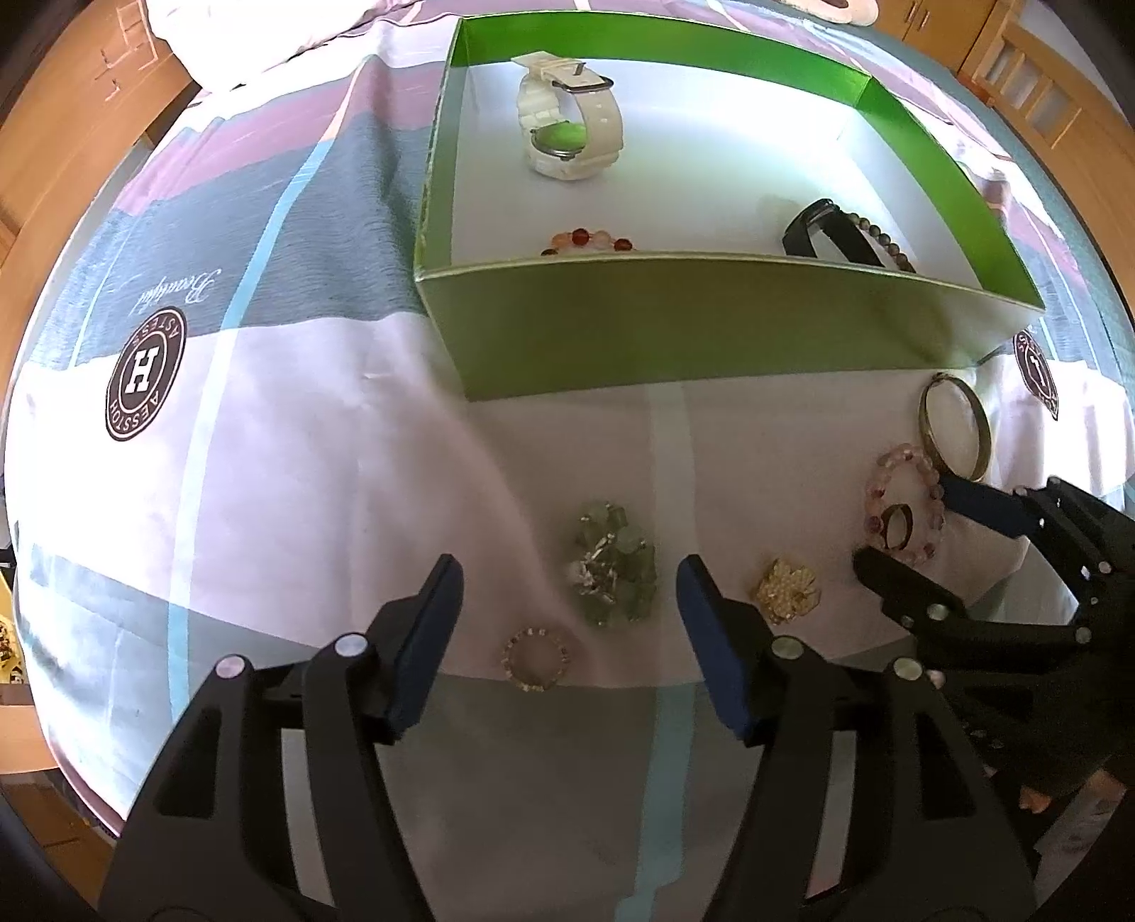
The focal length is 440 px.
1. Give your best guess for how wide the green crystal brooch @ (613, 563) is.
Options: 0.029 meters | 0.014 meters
0.029 meters
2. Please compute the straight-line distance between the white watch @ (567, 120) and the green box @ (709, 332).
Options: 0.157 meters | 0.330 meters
0.157 meters
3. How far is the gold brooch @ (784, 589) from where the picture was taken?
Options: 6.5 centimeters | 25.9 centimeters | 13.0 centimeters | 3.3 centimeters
13.0 centimeters
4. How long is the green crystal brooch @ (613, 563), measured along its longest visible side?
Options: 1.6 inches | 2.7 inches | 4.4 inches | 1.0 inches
1.6 inches
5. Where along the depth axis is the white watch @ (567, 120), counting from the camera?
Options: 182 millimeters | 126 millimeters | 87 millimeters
182 millimeters
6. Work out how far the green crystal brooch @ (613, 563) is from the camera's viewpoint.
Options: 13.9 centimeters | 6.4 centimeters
13.9 centimeters
